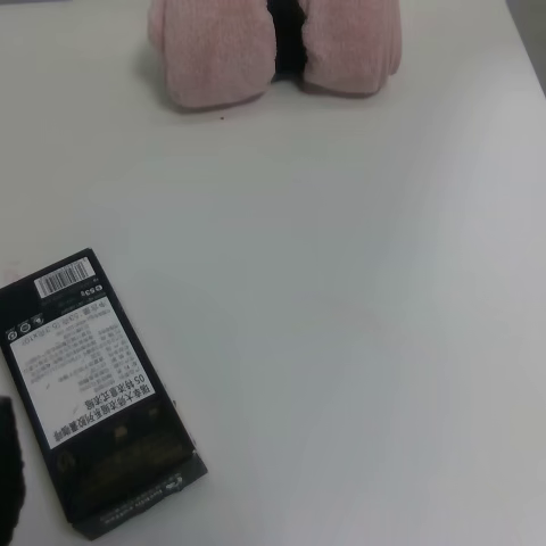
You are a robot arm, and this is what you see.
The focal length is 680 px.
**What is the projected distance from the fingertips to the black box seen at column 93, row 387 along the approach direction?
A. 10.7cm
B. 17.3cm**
B.

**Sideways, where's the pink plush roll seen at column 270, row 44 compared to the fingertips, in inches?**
left by 0.6in

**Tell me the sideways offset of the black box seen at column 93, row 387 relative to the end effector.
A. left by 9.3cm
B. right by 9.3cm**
A.

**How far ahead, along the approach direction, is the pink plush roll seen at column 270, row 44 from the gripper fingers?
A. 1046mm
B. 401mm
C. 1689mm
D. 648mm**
B.

